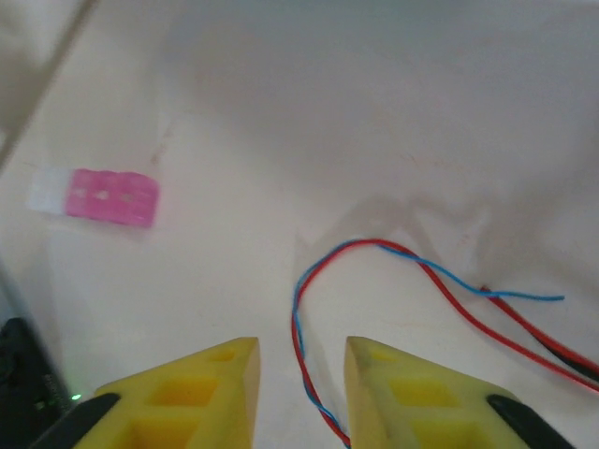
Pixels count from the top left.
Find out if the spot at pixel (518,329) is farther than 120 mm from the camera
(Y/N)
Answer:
Y.
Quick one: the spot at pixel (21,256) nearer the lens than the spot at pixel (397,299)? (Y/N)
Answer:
N.
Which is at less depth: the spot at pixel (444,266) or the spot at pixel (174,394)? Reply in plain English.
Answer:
Looks like the spot at pixel (174,394).
